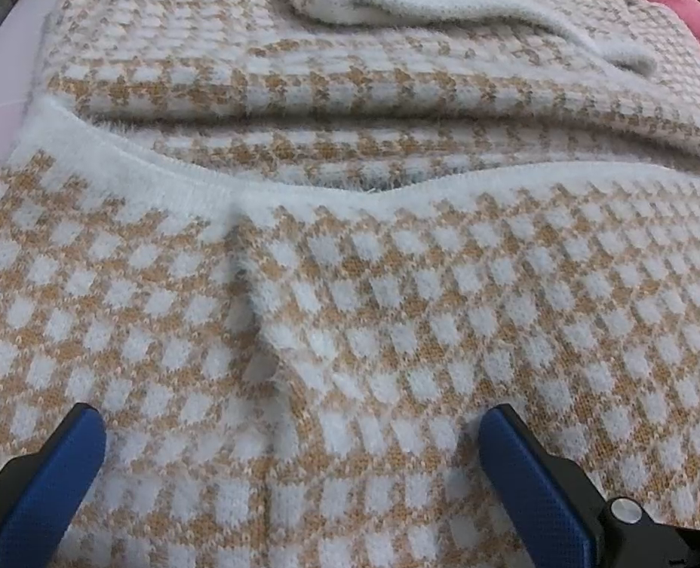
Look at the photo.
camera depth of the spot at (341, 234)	12.6 centimeters
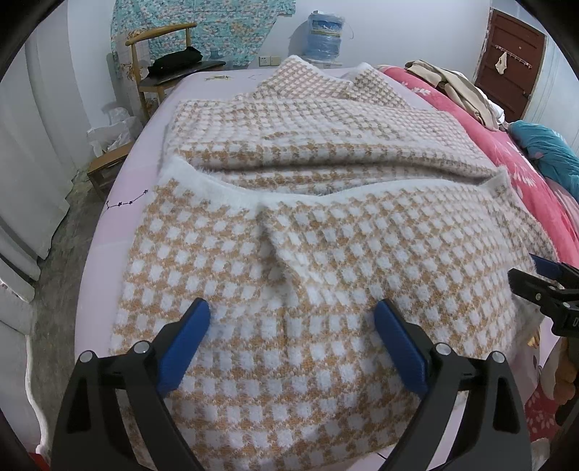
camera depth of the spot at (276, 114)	20.4 centimeters
